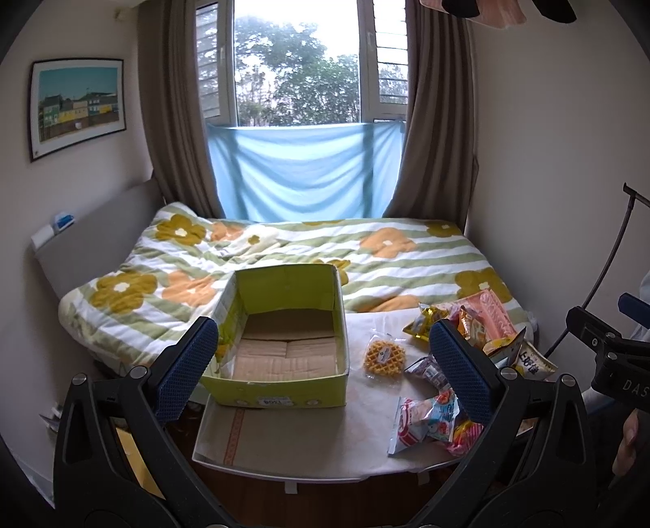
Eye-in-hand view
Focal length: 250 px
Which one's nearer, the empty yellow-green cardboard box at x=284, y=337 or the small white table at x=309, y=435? the small white table
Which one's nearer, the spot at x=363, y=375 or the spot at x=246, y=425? the spot at x=246, y=425
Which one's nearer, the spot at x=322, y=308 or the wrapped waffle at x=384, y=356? the wrapped waffle at x=384, y=356
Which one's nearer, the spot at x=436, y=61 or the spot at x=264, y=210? the spot at x=436, y=61
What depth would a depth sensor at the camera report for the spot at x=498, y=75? 0.839 m
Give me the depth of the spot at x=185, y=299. 0.893 m
